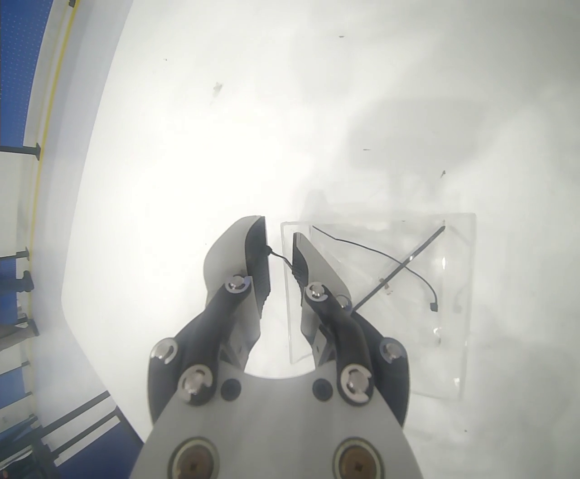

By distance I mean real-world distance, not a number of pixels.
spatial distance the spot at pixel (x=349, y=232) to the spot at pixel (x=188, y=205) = 16.0 centimetres
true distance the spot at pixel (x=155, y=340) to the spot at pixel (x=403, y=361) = 31.0 centimetres
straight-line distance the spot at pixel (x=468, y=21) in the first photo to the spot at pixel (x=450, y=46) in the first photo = 1.7 centimetres
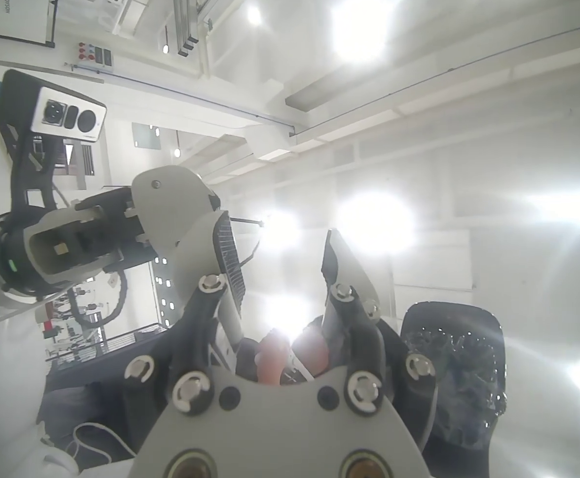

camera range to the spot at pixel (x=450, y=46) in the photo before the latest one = 11.2 centimetres
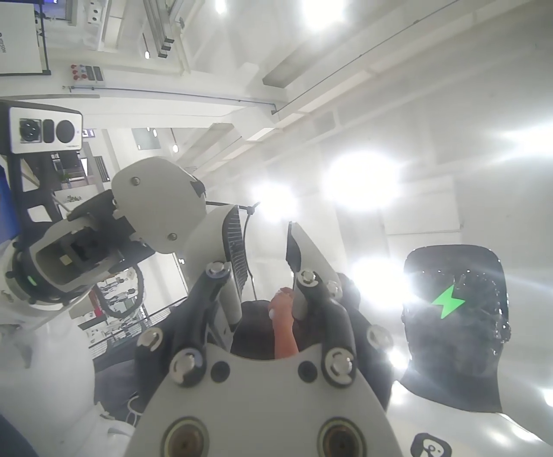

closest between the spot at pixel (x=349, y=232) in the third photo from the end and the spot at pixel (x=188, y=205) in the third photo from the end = The spot at pixel (x=349, y=232) in the third photo from the end
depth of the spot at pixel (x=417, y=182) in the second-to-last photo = 553.6 centimetres
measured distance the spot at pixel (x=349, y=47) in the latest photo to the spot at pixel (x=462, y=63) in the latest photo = 246.3 centimetres
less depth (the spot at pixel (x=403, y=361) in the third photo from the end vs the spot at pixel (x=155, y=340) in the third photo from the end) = The spot at pixel (x=403, y=361) in the third photo from the end
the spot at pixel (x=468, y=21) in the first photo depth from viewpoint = 10.5 centimetres
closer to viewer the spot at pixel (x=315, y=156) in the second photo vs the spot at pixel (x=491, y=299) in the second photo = The spot at pixel (x=491, y=299) in the second photo
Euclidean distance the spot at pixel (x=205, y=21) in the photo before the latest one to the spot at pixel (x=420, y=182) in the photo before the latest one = 569.4 centimetres
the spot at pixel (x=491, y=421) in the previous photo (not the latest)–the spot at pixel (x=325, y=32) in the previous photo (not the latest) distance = 632.8 centimetres
